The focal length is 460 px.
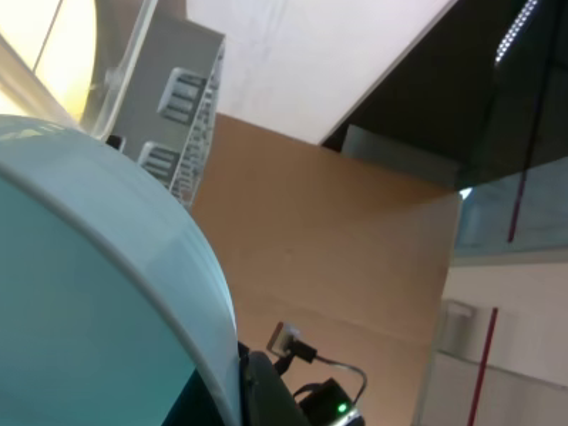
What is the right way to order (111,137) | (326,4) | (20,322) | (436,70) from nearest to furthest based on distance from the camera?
1. (20,322)
2. (111,137)
3. (326,4)
4. (436,70)

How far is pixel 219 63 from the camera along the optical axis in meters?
0.568

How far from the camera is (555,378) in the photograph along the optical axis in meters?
2.269

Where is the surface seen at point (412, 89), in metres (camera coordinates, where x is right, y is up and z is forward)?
(0.306, 0.301, 1.161)

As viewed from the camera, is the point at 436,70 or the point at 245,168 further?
the point at 245,168

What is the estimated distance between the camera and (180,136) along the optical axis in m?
0.512

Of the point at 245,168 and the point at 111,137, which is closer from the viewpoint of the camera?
the point at 111,137

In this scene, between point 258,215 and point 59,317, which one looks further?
point 258,215

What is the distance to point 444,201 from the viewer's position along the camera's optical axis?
50.25 inches

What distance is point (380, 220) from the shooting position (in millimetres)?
1242

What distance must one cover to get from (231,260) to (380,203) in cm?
41.9

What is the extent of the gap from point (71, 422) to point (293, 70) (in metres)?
0.836

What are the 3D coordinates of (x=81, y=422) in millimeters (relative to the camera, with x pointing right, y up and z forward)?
(-59, -62, 129)

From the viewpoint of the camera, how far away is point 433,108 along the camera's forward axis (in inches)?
48.72

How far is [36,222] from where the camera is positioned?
0.350ft

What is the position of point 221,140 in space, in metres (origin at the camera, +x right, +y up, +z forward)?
(-0.163, 0.186, 1.178)

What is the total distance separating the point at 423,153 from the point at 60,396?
1.430 m

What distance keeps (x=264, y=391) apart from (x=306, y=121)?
1.087 metres

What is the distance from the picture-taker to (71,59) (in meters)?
0.334

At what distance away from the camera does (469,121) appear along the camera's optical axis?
1.266m

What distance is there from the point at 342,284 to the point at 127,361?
1103 millimetres

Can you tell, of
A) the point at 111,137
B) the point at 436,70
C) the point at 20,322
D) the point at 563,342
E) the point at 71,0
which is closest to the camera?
the point at 20,322

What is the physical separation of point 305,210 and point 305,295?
0.216 meters
